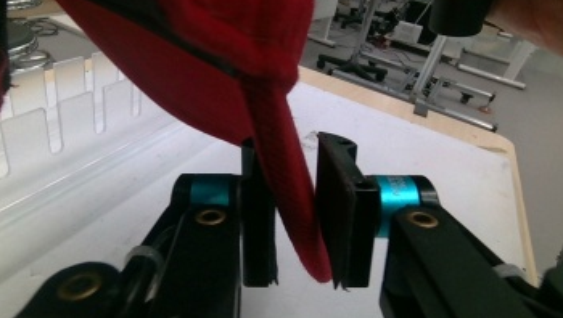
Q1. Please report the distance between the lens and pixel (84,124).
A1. Approximately 26.6 cm.

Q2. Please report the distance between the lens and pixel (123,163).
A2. Approximately 30.2 cm.

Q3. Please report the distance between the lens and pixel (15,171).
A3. Approximately 23.2 cm.

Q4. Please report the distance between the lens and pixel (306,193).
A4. Approximately 8.7 cm.

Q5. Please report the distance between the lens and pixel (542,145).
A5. Approximately 213.4 cm.

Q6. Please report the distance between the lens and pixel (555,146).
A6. Approximately 215.0 cm.

